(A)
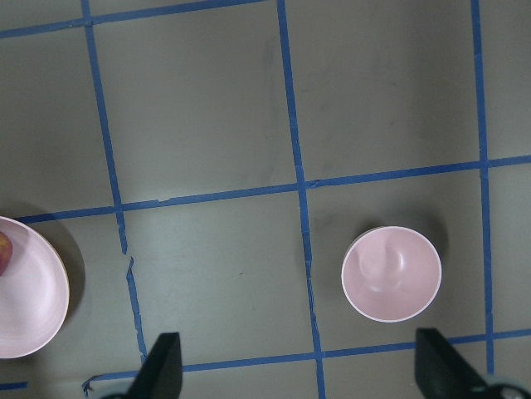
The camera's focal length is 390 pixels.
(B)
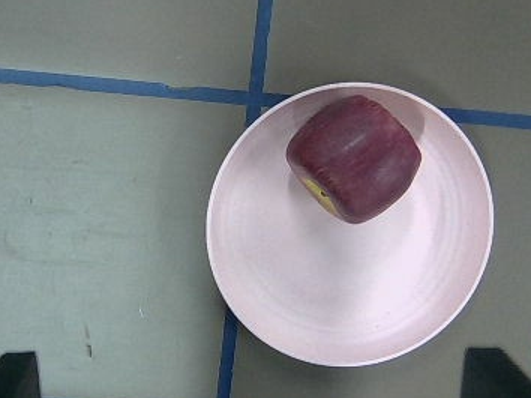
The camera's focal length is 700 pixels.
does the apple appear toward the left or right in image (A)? Left
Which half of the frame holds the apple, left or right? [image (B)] Right
